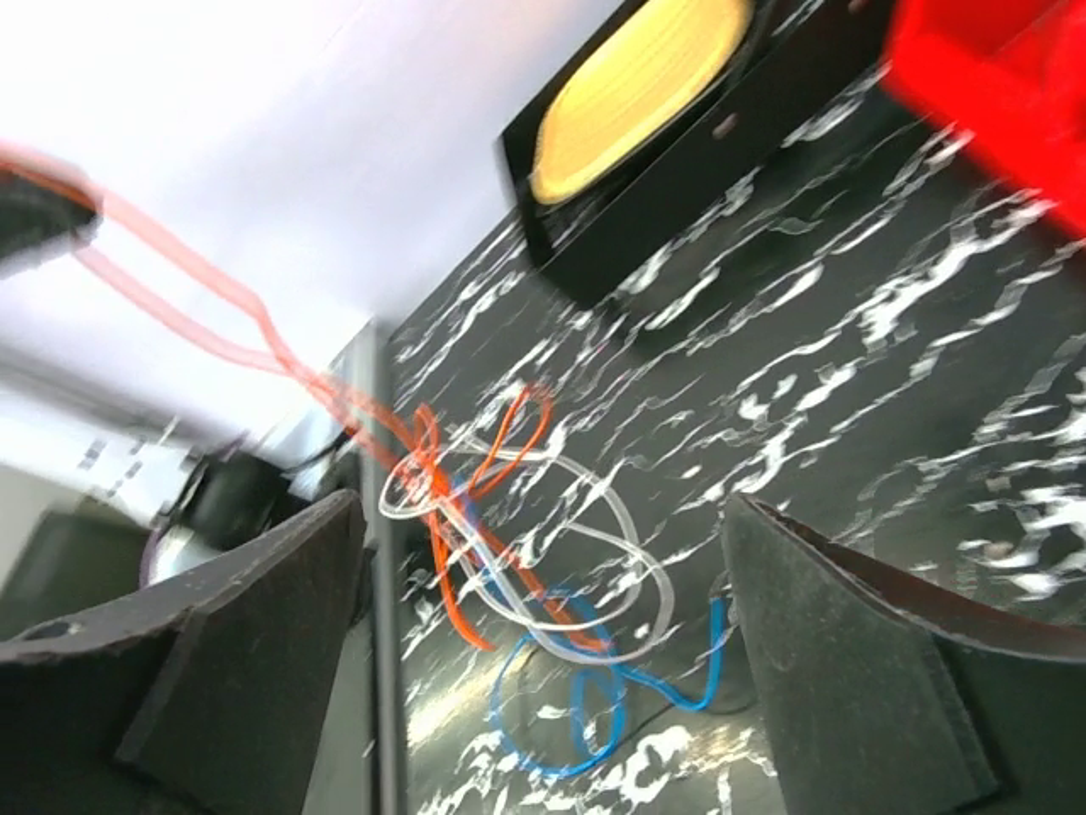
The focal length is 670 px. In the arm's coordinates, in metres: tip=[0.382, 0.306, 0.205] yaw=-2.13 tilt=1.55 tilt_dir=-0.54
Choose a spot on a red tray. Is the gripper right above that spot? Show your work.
Red tray: at (968, 46)
Going straight down, the gripper lands at: (864, 688)
Offset right in the image: about 0.153 m
Offset up in the image: about 0.288 m
Image right, in the arm's axes = (cos(yaw), sin(yaw)) = (cos(-2.13), sin(-2.13)) = (-0.531, -0.848)
Image up, in the arm's axes = (-sin(yaw), cos(yaw)) = (0.848, -0.531)
Move = offset right * image right + offset up * image up = 0.153 * (-0.531, -0.848) + 0.288 * (0.848, -0.531) = (0.163, -0.283) m
Goal = tip + move = (0.382, 0.306) + (0.163, -0.283) = (0.545, 0.023) m
Length of the move = sqrt(0.163^2 + (-0.283)^2) = 0.327 m
Lined up (within 0.02 m)? 0.327 >= 0.02, so no
